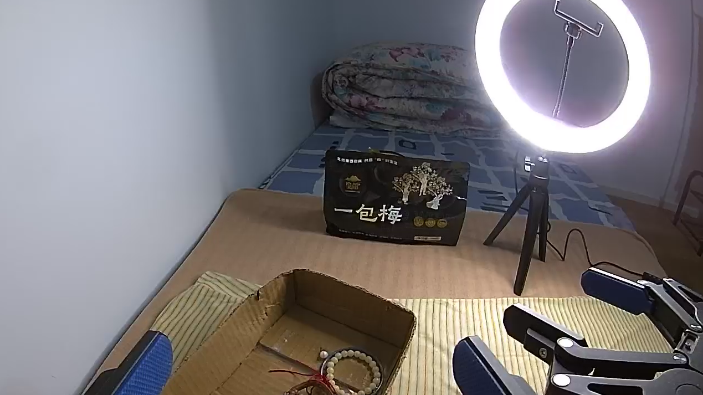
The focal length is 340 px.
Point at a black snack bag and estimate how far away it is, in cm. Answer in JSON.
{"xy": [395, 201], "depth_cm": 53.3}
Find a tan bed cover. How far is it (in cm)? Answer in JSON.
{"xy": [364, 256], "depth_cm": 53.8}
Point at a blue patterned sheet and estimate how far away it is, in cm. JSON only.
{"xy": [502, 167], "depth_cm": 87.2}
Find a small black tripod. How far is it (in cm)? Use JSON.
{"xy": [527, 234], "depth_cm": 42.8}
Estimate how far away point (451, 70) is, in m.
0.971
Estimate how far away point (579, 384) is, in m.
0.087
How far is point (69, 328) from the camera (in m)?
0.325
